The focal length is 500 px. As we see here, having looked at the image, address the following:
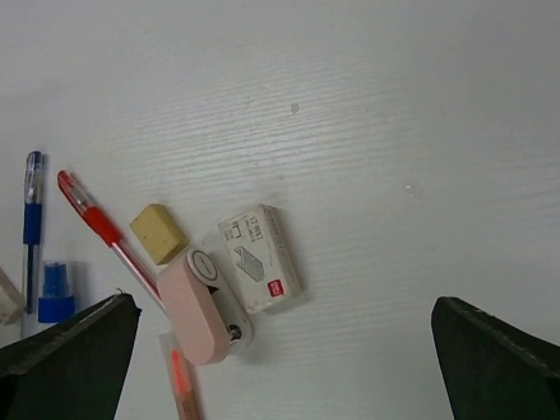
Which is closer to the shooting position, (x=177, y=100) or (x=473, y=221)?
(x=473, y=221)

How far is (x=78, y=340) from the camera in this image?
0.109 metres

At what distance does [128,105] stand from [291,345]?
0.185 m

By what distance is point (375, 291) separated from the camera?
0.881 ft

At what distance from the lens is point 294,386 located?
283mm

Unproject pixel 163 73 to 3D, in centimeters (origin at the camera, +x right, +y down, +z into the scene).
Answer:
(-7.3, -8.6, 32.1)

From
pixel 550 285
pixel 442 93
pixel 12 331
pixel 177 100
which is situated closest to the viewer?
pixel 550 285

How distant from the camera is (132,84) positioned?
1.082 ft

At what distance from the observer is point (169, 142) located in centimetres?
31.8

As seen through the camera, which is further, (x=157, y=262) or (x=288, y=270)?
(x=157, y=262)

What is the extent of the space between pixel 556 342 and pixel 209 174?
0.681 ft

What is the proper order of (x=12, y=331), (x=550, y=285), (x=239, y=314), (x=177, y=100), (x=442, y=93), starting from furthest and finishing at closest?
(x=12, y=331), (x=177, y=100), (x=239, y=314), (x=442, y=93), (x=550, y=285)

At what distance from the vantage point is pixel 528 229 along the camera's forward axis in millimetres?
243

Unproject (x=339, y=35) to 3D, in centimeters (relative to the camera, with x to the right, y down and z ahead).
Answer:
(3.3, -9.6, 28.0)

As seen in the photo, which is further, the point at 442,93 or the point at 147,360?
the point at 147,360

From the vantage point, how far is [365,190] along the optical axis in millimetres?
272

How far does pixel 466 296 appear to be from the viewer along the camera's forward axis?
0.252 meters

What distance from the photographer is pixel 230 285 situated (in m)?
0.300

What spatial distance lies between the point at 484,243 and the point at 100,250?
23.9 centimetres

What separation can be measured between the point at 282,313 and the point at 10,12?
29.5 cm

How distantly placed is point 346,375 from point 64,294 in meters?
0.189

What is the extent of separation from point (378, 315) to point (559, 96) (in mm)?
140

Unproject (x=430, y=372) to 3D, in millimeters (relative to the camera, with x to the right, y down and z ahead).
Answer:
(78, 84, 257)
